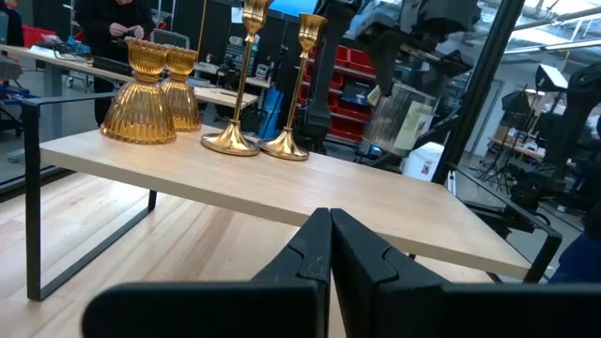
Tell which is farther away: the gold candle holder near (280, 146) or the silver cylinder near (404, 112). Looks like the silver cylinder.
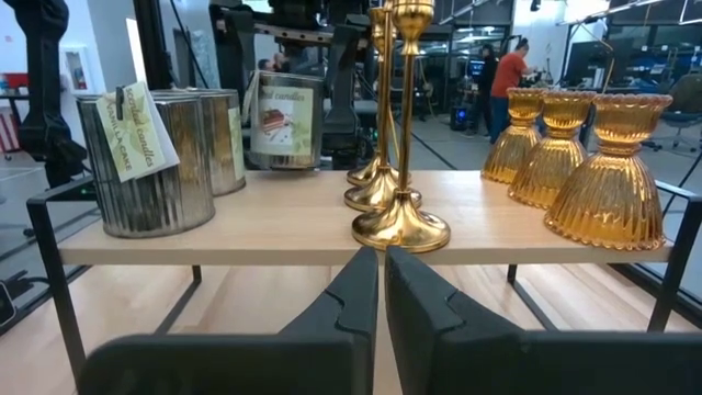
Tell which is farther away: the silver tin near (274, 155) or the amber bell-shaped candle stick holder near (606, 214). Looks like the silver tin.
